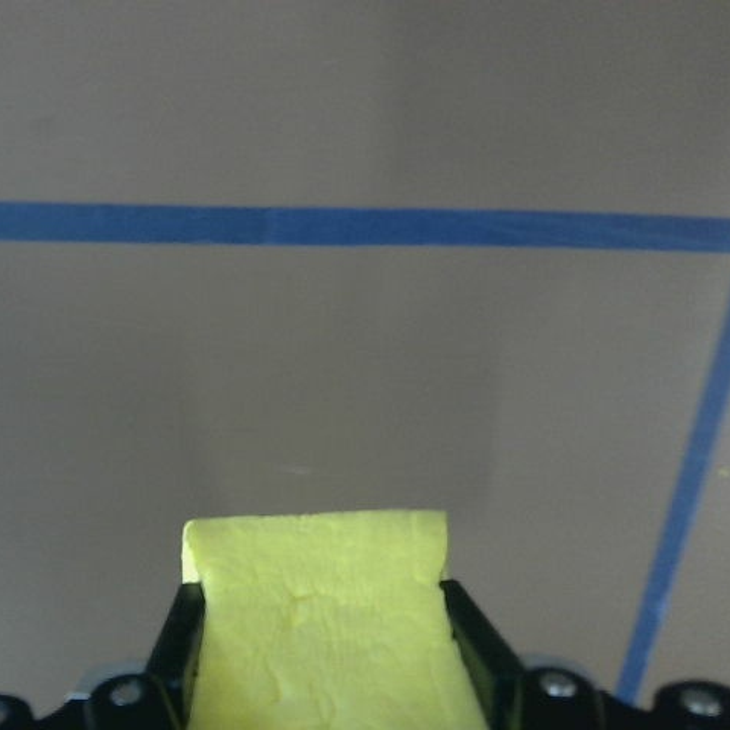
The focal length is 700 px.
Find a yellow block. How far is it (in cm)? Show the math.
Location: (327, 631)
Edges: (205, 630), (447, 619)
Size in the image = √((447 - 205)² + (630 - 619)²) = 242 px
Actual size ≈ 4.5 cm
Depth = focal length · actual size / size in the image = 700 · 4.5 / 242 = 13.0 cm
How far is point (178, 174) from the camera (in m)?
0.178
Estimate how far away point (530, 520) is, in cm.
22.7
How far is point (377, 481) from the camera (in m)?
0.216
